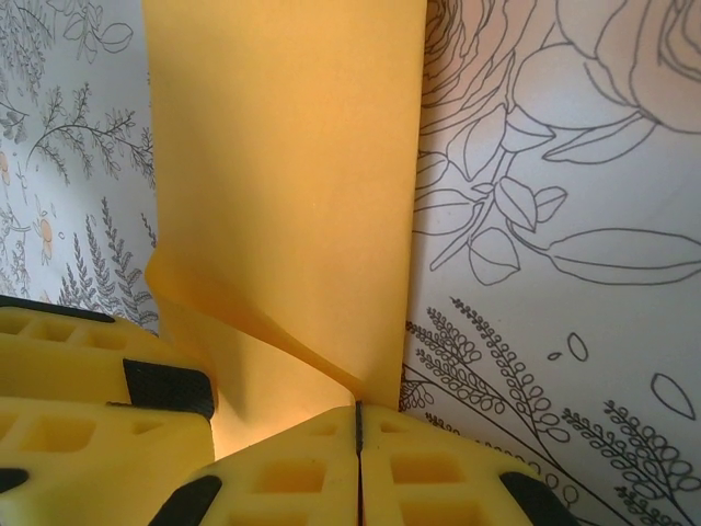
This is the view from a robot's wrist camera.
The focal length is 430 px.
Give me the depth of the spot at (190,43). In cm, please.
I'd estimate 10.6 centimeters.

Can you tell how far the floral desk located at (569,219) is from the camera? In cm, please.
I'd estimate 6.4 centimeters.

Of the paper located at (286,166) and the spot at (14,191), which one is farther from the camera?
The spot at (14,191) lies farther out.

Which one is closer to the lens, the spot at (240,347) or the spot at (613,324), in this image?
The spot at (613,324) is closer to the camera.

